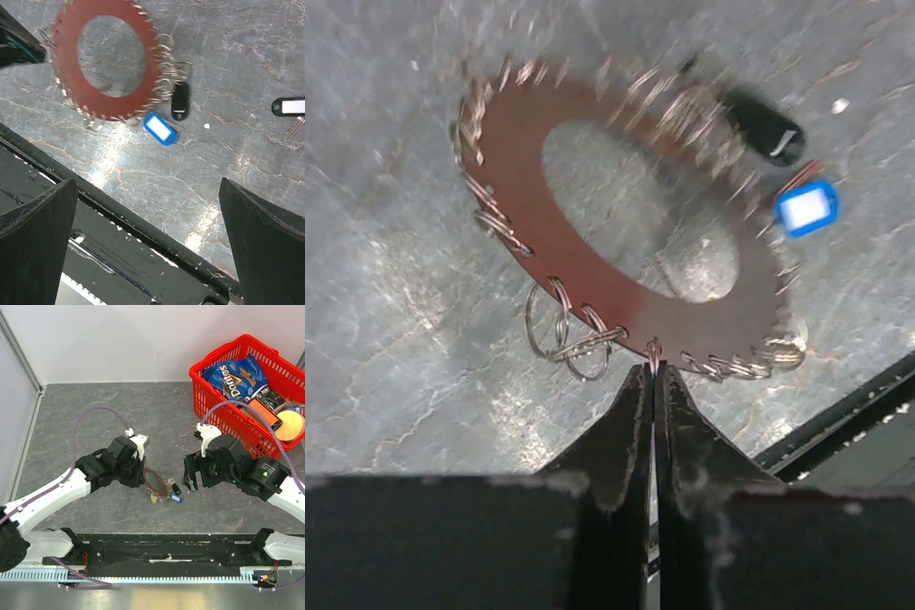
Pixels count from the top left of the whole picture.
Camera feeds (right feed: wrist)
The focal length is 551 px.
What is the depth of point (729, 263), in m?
0.280
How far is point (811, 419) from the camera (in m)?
0.319
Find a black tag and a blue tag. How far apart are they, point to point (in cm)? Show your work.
Black tag: pixel (765, 127), depth ≈ 26.6 cm
Blue tag: pixel (807, 207), depth ≈ 28.0 cm
Difference in the image plane ≈ 4.4 cm
Depth difference = 28.0 − 26.6 = 1.4 cm
Total distance = √(difference in the image plane² + depth difference²) = √(4.4² + 1.4²) = 4.6 cm
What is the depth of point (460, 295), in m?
0.248
